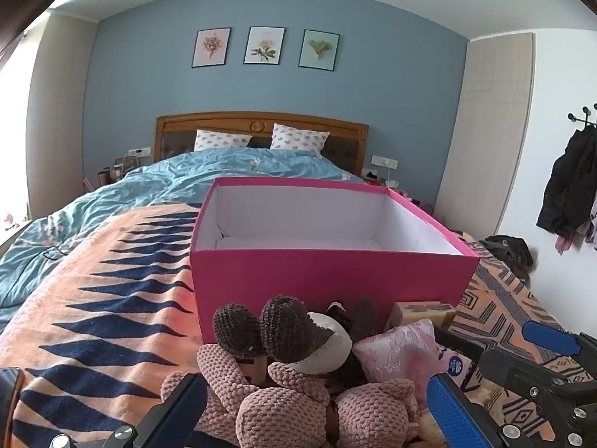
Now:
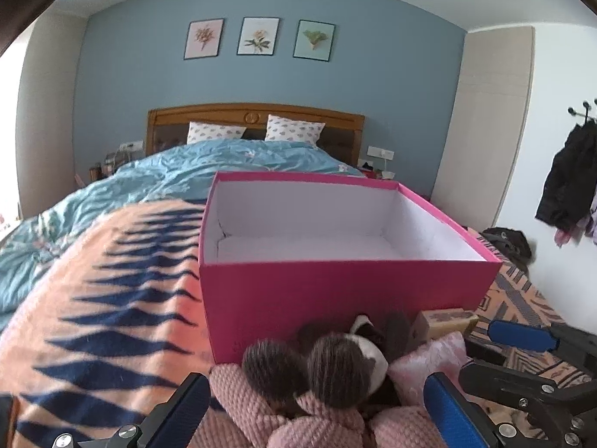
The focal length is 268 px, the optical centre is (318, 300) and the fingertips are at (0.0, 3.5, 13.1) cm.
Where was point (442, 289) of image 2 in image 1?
[421, 283]
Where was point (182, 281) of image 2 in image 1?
[181, 275]
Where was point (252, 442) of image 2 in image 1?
[227, 408]
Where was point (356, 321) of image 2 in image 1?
[329, 306]
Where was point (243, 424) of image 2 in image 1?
[219, 391]
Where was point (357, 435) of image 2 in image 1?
[321, 406]
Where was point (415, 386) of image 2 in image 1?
[379, 366]
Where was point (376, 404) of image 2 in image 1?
[346, 383]
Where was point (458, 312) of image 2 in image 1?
[434, 305]
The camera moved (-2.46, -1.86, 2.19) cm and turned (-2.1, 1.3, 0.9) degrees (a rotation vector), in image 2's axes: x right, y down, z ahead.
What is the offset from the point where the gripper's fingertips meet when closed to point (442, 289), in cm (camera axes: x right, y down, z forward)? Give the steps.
Same point in image 1: (421, 283)
Lens distortion: too large to triangulate
Estimated depth ~ 22.9 cm
Right of the camera ~ 11.5 cm
Down from the camera ~ -1.0 cm
Offset = (right, down, depth) - fingertips = (11.5, -1.0, 22.9) - (0.0, 3.5, 13.1) = (11.5, -4.5, 9.8) cm
Between the fingers? no
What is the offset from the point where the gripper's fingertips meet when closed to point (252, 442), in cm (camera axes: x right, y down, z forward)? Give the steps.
Same point in image 1: (227, 408)
Lens distortion: too large to triangulate
Estimated depth ~ 14.6 cm
Right of the camera ~ -4.1 cm
Down from the camera ~ 8.8 cm
Offset = (right, down, depth) - fingertips = (-4.1, 8.8, 14.6) - (0.0, 3.5, 13.1) = (-4.1, 5.3, 1.5) cm
Between the fingers? no
